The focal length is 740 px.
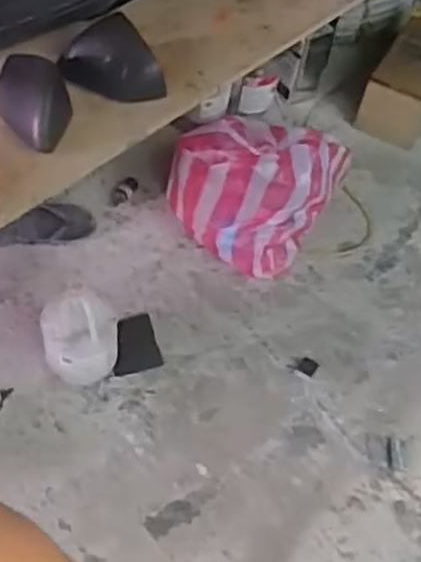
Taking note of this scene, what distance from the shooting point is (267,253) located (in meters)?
1.76

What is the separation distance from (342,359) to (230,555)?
1.612 feet

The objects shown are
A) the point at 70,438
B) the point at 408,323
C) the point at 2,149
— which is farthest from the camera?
the point at 408,323

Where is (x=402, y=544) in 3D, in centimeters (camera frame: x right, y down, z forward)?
(36.3, 50.0, 144.8)

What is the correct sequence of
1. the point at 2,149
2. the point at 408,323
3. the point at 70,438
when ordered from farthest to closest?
1. the point at 408,323
2. the point at 70,438
3. the point at 2,149

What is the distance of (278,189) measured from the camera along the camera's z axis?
1622mm

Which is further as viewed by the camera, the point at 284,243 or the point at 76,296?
the point at 284,243

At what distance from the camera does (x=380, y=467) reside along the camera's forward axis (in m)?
1.53

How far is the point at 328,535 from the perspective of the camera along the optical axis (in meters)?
1.44

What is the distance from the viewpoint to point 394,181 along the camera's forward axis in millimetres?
1924

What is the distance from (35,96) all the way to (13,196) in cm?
22.0

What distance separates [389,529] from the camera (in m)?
1.46

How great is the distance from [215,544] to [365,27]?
1.55 metres

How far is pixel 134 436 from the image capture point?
1.51 metres

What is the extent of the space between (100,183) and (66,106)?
437 millimetres

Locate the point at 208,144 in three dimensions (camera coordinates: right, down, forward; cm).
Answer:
(-0.6, -29.7, 160.0)

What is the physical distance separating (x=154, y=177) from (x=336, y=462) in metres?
0.84

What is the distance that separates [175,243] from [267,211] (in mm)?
255

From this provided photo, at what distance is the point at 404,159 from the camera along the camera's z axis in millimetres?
1971

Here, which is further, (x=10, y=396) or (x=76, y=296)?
(x=10, y=396)

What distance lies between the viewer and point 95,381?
155.7 centimetres

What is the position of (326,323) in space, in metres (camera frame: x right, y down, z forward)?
(0.261, 0.095, 1.699)

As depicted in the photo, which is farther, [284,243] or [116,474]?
[284,243]
